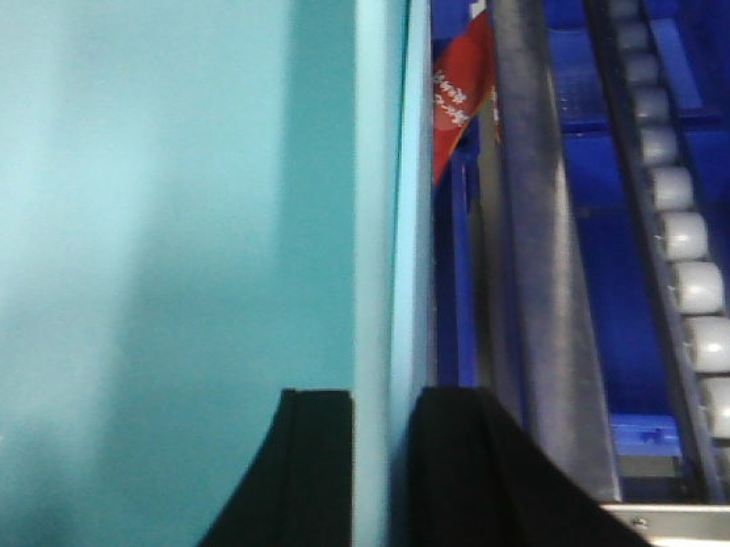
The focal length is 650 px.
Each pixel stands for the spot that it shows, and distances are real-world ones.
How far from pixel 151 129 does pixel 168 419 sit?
0.316 feet

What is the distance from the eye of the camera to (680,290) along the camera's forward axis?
360 mm

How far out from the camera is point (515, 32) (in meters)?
0.421

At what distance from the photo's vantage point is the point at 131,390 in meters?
0.217

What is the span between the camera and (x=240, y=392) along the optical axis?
21.8 centimetres

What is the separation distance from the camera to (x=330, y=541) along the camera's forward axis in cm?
7.5

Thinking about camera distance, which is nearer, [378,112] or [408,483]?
[408,483]

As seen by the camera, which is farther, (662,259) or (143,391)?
(662,259)

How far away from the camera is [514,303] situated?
0.336m

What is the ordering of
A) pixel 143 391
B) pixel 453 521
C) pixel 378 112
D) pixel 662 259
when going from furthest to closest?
pixel 662 259 > pixel 143 391 > pixel 378 112 > pixel 453 521

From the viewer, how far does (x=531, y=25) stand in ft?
1.384

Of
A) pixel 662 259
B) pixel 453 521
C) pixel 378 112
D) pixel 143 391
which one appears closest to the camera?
pixel 453 521

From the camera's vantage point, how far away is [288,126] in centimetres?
21.6

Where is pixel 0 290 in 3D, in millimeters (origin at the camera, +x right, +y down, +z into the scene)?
(-121, 6, 221)

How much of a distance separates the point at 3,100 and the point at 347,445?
8.01 inches

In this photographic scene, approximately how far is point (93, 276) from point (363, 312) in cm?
13.3

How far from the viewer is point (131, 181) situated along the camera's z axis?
0.711ft

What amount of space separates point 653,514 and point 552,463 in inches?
9.60

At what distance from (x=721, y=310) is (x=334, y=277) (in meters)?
0.252

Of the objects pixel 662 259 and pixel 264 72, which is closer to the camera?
pixel 264 72

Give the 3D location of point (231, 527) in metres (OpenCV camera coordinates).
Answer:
(-0.015, 0.029, 0.077)

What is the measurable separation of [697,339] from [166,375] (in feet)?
0.904

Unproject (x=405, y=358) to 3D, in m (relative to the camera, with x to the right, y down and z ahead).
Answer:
(0.007, 0.015, 0.116)
